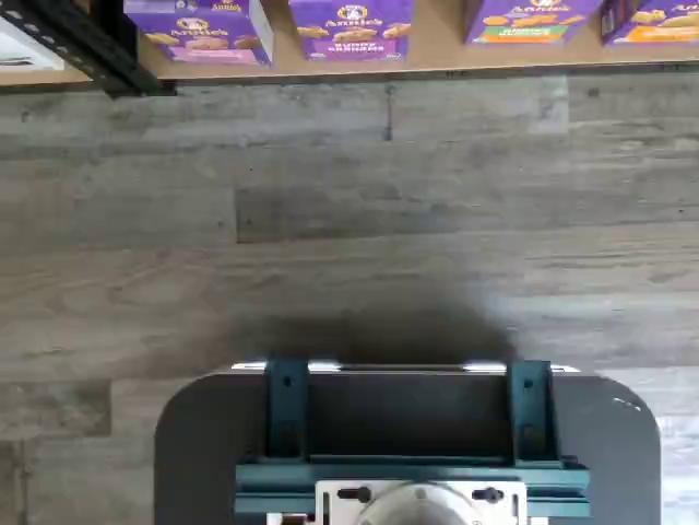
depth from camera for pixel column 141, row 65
About 870 millimeters
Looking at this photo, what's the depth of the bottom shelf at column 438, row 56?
About 918 millimeters
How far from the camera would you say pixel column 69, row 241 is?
About 1001 millimeters
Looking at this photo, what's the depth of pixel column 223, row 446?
About 648 millimeters
